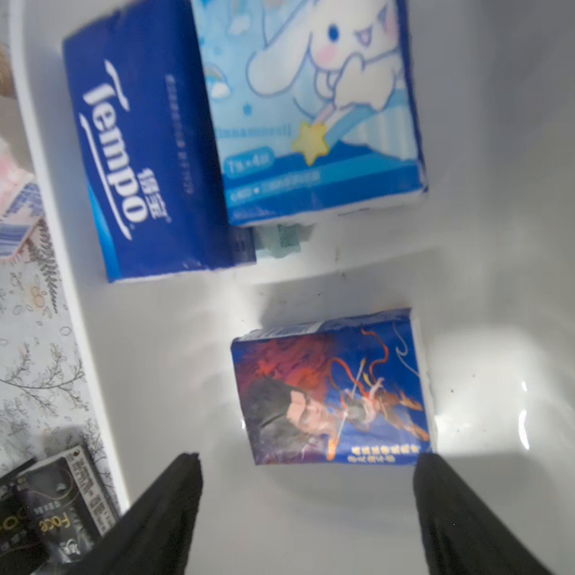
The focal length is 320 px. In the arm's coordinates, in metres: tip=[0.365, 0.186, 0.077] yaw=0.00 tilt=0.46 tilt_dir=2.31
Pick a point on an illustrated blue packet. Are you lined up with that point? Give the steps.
Illustrated blue packet: at (307, 64)
Spot straight below the gripper: (331, 425)
Gap right in the picture ≈ 0.002 m
Gap up in the picture ≈ 0.100 m
Picture right, in the arm's axes = (cos(yaw), sin(yaw)) = (cos(0.00), sin(0.00)) = (1.000, 0.000)
Picture up, in the arm's axes = (-sin(yaw), cos(yaw)) = (0.000, 1.000)
Move = gap right * picture right + gap up * picture up = 0.002 * (1.000, 0.000) + 0.100 * (0.000, 1.000) = (0.002, 0.100) m
Goal = tip + move = (0.365, 0.186) + (0.002, 0.100) = (0.367, 0.286) m
Length of the move = sqrt(0.002^2 + 0.100^2) = 0.100 m
Lined up (within 0.02 m)? 0.100 >= 0.02, so no
